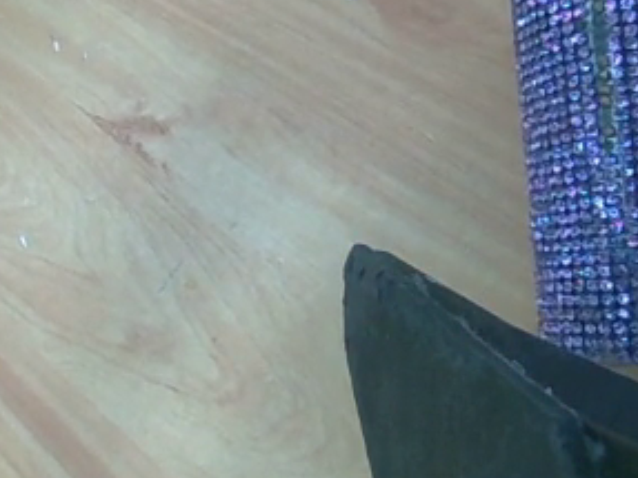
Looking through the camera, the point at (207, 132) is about 9.2 inches away.
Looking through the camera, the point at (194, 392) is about 9.0 inches away.
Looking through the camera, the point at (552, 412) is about 3.6 inches away.
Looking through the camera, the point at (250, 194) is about 9.0 inches away.
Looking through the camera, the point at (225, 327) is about 9.0 inches away.
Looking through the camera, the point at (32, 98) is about 9.9 inches away.
